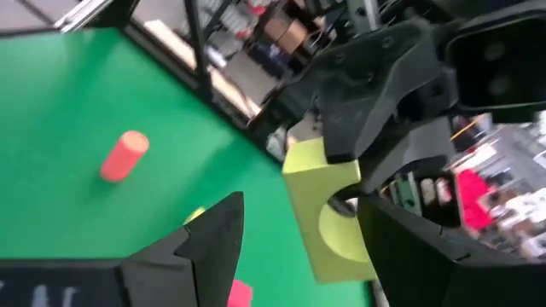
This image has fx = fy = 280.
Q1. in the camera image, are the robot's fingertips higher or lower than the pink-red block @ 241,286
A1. The robot's fingertips are higher in the camera image.

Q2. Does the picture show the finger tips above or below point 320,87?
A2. In the picture, the finger tips are below point 320,87.

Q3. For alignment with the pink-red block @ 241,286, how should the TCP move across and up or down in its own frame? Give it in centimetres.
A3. It's 5.0 cm to the left and 19.8 cm down.

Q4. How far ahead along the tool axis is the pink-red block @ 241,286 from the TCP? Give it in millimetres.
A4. The pink-red block @ 241,286: 147 mm.

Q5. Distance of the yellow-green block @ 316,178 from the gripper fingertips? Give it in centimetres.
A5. Close to 1.2 cm.

